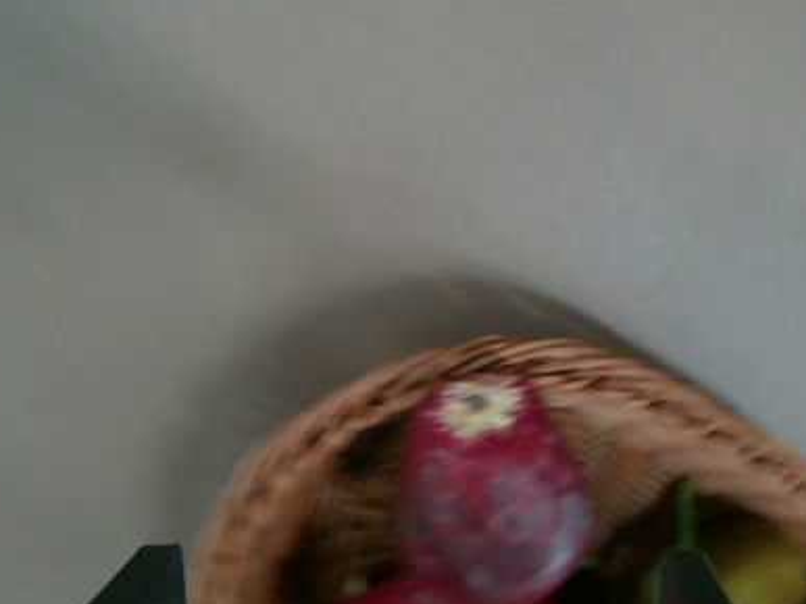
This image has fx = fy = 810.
<question>With the gripper opened to 51 mm, will the apple near (492, 490) fit between the fingers? Write 1 for yes and 0 for no.</question>
<answer>0</answer>
